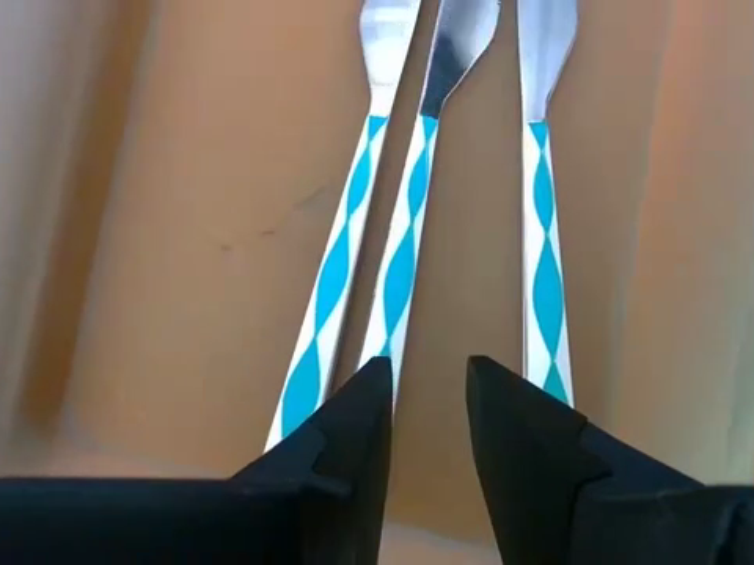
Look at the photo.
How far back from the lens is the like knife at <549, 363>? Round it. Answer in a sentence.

I'd say 14 centimetres.

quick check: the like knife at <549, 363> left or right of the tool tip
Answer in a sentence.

That's right.

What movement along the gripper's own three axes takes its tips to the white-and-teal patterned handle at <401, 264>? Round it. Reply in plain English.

Estimate: 0 centimetres to the left, 1 centimetre up and 4 centimetres forward.

